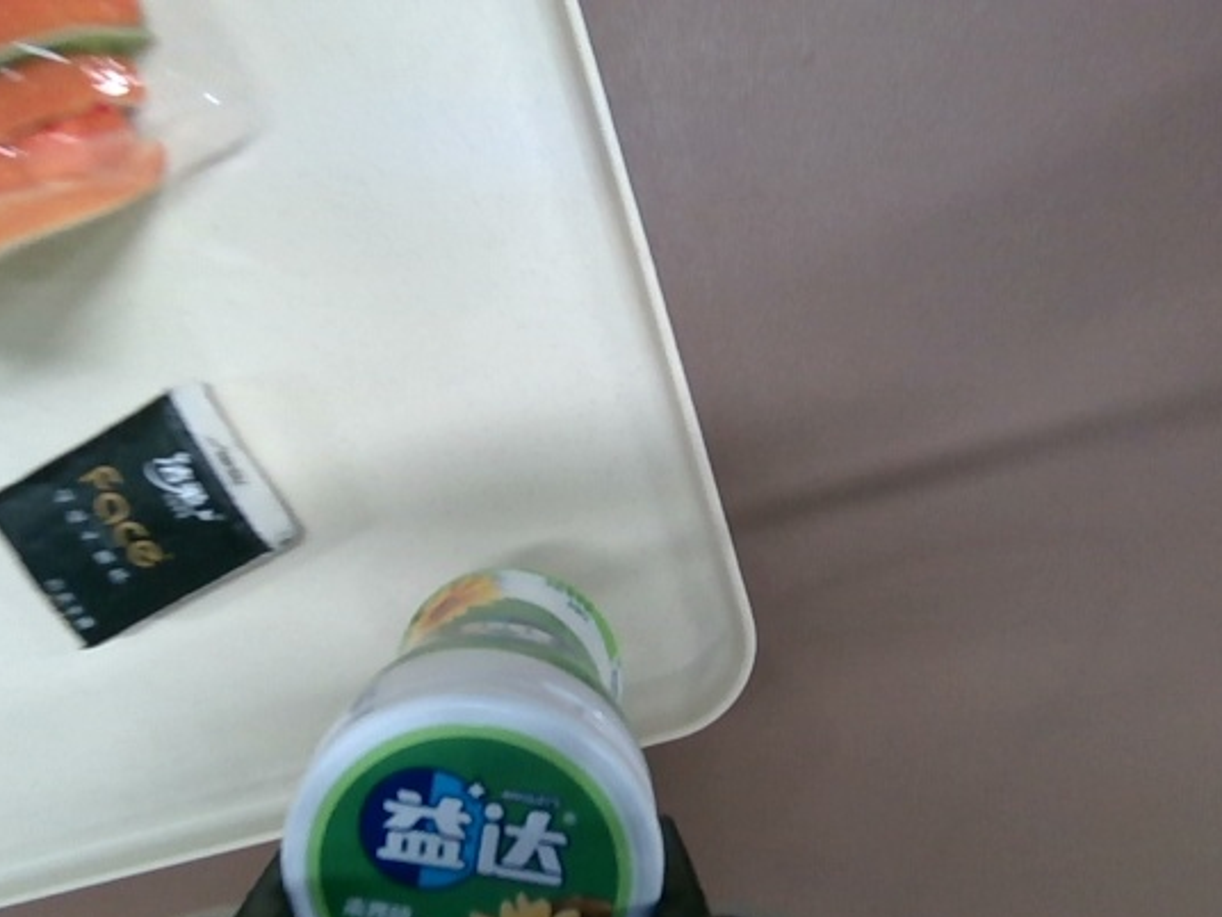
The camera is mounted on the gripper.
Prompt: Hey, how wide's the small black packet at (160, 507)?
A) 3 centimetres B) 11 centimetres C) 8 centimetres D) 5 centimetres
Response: D)

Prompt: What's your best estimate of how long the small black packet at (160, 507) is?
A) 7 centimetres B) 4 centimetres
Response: A)

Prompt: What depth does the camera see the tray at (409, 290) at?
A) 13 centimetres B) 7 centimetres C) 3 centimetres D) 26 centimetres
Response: D)

